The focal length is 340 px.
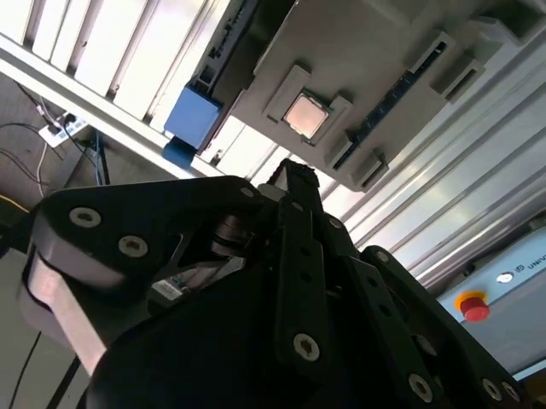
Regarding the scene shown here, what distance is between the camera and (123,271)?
0.067m

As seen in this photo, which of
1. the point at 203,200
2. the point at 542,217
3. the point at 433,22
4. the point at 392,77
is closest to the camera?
the point at 203,200

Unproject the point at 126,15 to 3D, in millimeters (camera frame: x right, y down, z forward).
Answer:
(-126, -163, 290)

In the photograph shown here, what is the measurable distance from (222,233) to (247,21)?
98 millimetres

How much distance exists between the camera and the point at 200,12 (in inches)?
11.27

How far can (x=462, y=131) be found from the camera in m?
0.331

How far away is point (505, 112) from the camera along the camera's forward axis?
31.9 centimetres

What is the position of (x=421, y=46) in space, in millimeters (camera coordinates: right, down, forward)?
(122, -128, 274)

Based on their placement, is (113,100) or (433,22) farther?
(113,100)

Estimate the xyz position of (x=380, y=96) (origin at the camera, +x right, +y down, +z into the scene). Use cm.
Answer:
(10.0, -9.7, 30.8)

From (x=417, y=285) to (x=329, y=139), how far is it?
23.4 cm

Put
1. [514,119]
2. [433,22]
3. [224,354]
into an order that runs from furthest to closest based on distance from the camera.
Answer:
[514,119], [433,22], [224,354]

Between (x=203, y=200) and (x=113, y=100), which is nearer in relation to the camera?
(x=203, y=200)

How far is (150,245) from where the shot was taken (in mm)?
76

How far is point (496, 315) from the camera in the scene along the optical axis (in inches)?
16.87

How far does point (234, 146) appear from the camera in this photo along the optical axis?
354mm

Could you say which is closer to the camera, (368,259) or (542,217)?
(368,259)

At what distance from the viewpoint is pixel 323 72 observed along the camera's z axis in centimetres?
29.8

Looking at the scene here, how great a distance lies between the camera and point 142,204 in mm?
87

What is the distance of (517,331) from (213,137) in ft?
1.611

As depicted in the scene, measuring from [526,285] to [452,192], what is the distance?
152 mm

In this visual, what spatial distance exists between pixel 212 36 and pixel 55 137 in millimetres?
1232

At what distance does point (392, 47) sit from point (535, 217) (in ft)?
0.874
